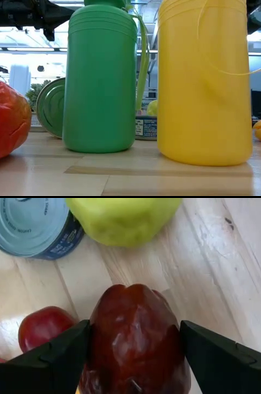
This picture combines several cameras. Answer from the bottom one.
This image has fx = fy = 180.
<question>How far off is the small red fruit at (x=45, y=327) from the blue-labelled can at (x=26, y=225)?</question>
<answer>3.3 in</answer>
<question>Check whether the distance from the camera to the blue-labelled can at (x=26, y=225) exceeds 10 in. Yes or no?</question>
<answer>no</answer>
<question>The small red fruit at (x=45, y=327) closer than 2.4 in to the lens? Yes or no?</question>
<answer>no</answer>
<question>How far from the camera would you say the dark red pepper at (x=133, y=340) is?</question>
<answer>3.4 in</answer>
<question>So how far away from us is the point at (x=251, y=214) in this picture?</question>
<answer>5.3 in</answer>
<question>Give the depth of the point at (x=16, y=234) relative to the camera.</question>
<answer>5.4 in</answer>
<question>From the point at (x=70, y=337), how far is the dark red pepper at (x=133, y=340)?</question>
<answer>1.2 in</answer>
